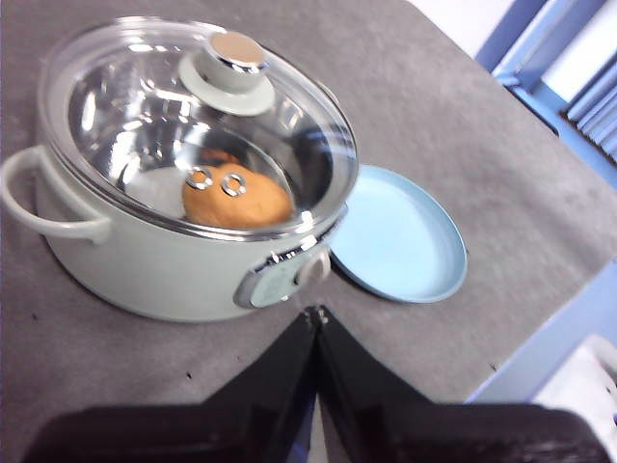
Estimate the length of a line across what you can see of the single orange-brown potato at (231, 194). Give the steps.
Actual size ≈ 8.8 cm
Opposite edges: (182, 194), (288, 194)
Size in pixels = 288 − 182 = 106 px
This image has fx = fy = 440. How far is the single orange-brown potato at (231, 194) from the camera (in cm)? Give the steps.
Distance = focal length × actual size / size in pixels = 440 × 8.8 / 106 = 36.5 cm
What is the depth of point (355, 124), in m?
0.671
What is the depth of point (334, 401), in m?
0.092
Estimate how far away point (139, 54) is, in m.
0.369
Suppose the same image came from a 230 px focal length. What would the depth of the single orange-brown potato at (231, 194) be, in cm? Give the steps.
Distance = focal length × actual size / size in pixels = 230 × 8.8 / 106 = 19.1 cm
